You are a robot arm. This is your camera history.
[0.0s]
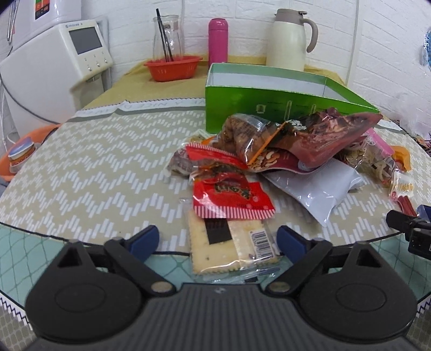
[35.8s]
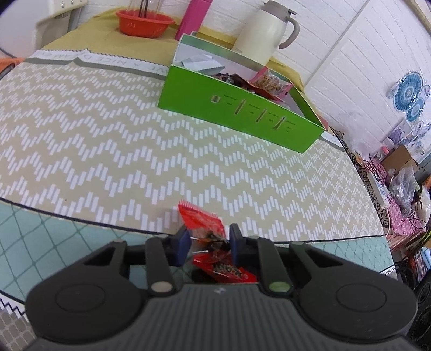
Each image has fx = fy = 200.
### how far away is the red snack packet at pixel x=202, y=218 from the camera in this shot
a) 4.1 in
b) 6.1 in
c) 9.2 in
b)

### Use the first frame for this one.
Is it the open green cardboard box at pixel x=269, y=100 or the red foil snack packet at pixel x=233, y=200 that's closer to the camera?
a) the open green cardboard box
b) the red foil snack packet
b)

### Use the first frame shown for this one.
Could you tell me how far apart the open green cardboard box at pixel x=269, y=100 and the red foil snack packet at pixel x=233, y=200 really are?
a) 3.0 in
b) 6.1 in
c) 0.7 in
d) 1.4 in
b)

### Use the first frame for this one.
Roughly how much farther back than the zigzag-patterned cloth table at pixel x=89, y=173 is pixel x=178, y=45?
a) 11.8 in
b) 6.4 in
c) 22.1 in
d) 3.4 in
a)

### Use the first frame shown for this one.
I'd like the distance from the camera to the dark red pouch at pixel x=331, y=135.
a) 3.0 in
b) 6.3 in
b)

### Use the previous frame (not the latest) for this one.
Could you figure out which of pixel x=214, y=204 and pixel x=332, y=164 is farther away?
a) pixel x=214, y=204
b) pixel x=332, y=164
b)

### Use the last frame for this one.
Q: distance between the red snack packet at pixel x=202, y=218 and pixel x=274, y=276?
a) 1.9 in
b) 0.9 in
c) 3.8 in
c)

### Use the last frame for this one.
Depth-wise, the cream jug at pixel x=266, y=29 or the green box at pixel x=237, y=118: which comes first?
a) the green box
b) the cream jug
a)

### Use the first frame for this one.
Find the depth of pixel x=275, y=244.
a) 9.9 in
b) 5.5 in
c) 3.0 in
b)

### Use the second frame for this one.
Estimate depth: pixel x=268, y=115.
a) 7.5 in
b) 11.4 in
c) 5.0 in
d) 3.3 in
b)

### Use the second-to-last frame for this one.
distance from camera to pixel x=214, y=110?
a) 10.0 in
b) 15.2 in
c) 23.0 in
a)

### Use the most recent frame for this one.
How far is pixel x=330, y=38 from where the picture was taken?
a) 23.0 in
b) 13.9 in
a)

